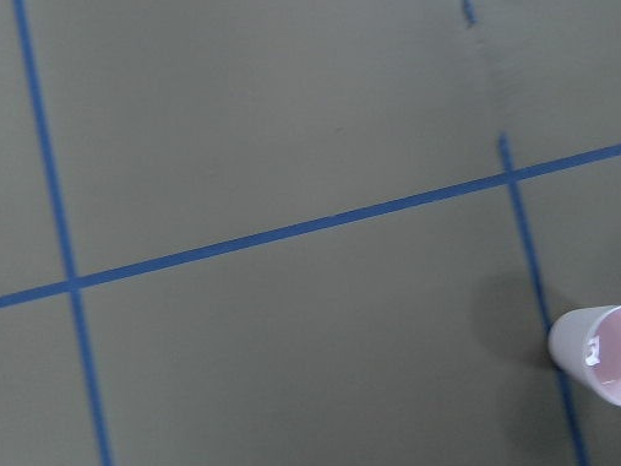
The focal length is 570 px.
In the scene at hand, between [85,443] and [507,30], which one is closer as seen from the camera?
[85,443]

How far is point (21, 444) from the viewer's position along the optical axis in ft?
1.603

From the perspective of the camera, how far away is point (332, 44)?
52.2cm

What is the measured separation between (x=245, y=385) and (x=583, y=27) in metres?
0.456

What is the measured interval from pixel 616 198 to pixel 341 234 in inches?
10.15

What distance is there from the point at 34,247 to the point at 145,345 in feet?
0.425

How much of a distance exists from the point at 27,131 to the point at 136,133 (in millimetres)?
96

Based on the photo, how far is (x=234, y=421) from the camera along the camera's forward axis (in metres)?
0.499

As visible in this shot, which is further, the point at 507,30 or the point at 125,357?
the point at 507,30

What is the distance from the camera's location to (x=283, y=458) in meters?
0.498

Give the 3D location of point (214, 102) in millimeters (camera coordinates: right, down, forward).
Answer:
(-87, -118, 514)

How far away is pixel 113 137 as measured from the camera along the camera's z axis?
50.7 centimetres

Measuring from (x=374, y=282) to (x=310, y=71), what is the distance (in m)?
0.201

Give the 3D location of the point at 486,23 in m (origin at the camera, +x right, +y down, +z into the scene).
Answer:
(0.166, -0.196, 0.531)

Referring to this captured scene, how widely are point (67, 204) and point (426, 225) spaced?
320 millimetres

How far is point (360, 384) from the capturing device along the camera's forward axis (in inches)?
19.90

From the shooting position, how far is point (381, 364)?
507mm

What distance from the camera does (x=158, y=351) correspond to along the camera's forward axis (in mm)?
499

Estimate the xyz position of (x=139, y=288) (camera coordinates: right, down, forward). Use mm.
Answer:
(-150, 49, 501)

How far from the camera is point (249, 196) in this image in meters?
0.510
